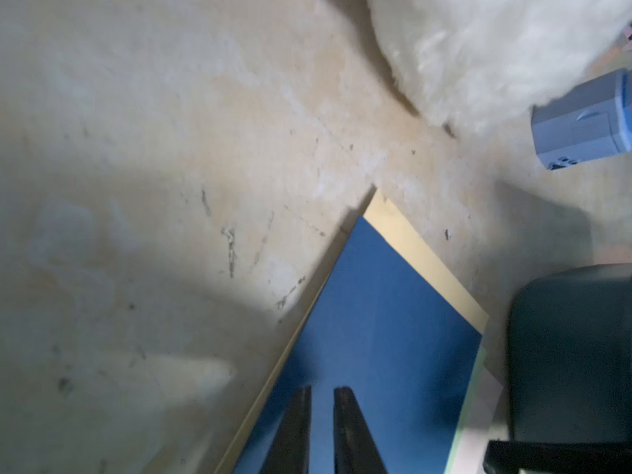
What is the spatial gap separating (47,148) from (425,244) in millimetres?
157

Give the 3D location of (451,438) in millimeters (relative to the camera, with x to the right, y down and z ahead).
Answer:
(78, 108, 154)

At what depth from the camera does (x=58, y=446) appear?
0.075 meters

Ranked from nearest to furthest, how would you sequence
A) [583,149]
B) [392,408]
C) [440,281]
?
[392,408], [440,281], [583,149]

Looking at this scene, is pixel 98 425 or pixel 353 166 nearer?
pixel 98 425

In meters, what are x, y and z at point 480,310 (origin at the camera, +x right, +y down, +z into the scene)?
(0.109, 0.045, 0.178)

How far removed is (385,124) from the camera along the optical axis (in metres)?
0.146

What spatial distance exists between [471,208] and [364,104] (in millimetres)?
103

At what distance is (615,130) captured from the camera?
200 mm

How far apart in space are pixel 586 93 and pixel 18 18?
0.325 metres

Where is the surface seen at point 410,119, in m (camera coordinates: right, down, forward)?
(0.054, -0.062, 0.156)

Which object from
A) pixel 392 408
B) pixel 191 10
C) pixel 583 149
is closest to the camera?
pixel 191 10

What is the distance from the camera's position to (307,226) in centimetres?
11.8

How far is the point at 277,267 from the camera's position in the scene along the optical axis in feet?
0.361

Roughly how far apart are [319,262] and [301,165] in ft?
0.129

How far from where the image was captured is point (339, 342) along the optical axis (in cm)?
11.7

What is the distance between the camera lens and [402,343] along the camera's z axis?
0.136m

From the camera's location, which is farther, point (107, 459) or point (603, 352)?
point (603, 352)

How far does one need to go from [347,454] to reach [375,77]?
0.150m

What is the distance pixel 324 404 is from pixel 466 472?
0.128 meters

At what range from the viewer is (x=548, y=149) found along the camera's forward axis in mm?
236

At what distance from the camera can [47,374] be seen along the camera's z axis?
7.5 cm

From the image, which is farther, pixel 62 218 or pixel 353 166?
pixel 353 166
